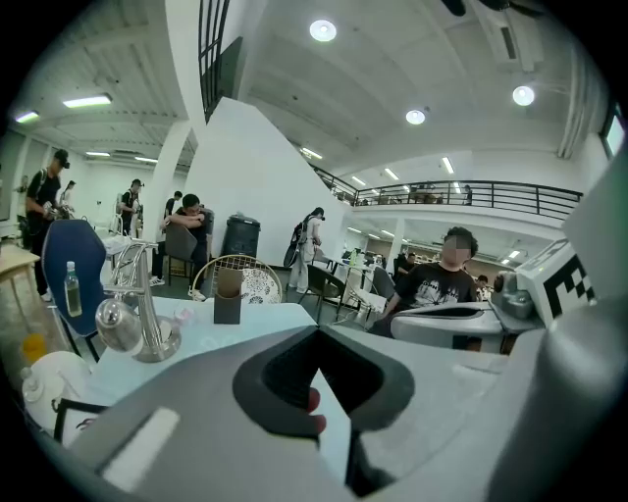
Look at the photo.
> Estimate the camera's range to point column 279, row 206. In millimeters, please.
3074 millimeters
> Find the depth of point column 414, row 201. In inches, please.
165.3 inches
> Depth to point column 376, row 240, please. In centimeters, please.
558.4 centimeters
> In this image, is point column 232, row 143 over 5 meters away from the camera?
no
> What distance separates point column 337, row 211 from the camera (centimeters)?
392.6 centimeters
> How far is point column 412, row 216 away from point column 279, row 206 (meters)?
3.648 meters
